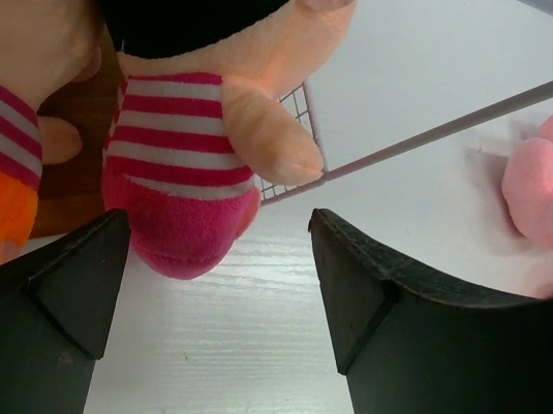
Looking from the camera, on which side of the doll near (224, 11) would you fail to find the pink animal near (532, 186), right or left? Left.
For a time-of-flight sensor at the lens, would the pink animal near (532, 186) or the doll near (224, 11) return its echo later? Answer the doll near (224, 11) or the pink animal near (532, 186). The pink animal.
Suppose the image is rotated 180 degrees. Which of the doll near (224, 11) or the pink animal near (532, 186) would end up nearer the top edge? The pink animal.
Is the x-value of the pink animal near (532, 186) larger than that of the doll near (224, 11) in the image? Yes.
